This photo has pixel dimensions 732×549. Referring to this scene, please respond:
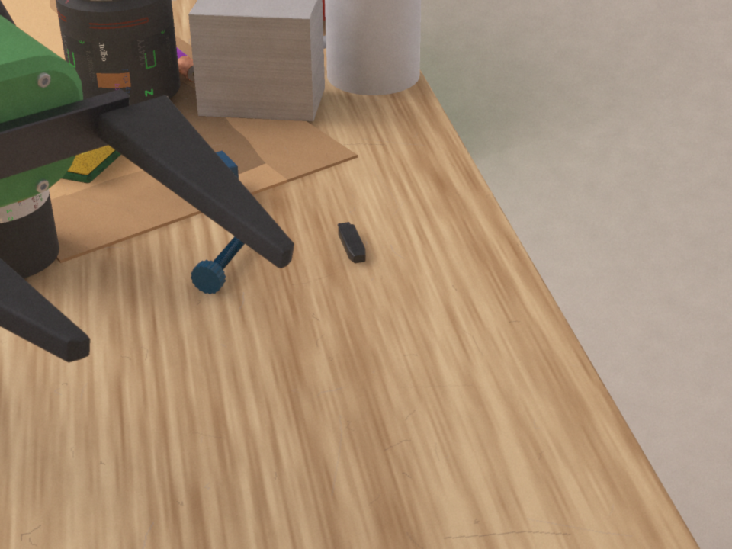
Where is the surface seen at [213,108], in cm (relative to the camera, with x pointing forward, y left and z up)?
(86.9, 11.1, 12.1)

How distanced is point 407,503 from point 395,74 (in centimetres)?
43.4

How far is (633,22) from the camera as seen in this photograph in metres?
3.12

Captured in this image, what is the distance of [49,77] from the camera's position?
0.40 metres

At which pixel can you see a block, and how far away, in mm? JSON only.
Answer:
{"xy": [258, 58], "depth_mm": 842}

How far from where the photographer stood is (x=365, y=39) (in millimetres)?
881

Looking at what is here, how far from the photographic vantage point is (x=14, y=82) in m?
0.39

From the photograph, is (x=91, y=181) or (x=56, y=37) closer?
(x=91, y=181)

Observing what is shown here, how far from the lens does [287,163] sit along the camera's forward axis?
2.670 ft

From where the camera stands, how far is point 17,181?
1.350 feet

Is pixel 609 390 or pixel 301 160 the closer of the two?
pixel 301 160

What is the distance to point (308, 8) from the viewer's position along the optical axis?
2.743ft

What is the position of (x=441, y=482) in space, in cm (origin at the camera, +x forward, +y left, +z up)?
(56.1, -3.6, -9.8)

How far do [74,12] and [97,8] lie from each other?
0.02m

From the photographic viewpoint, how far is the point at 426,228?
748mm

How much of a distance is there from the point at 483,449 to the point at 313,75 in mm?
365

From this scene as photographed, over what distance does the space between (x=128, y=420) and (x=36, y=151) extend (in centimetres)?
22.8
